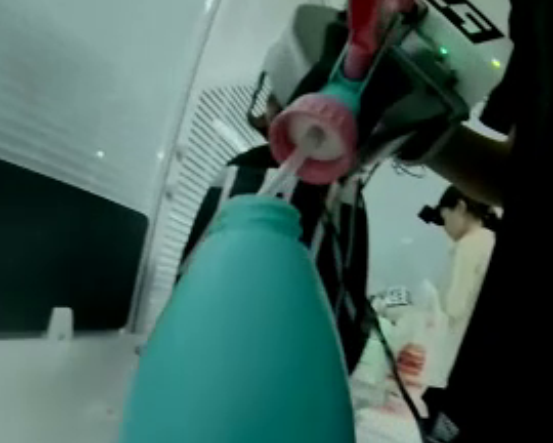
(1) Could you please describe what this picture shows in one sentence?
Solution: A teal bottle stands close to the camera with its pink and teal spray top lifted above its open neck, while a person wearing a dark headset is visible in the background.
(2) Could you estimate how far the point at <216, 124> is from the camera?
Solution: roughly 33.4 in
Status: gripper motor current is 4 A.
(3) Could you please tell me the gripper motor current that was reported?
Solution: The reported gripper motor current is 4 A.
(4) Measure the straight-line distance from the point at <150, 286> to the teal spray bottle at <232, 435>.
Solution: roughly 25.9 in
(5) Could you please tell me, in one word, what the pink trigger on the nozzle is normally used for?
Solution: Spraying
(6) Checking: how far is the teal spray bottle at <232, 435> from my camera right now?
Solution: roughly 2.0 in
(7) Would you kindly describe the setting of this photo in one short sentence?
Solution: It is an indoor space with pale walls and a dark screen-like panel on the left.
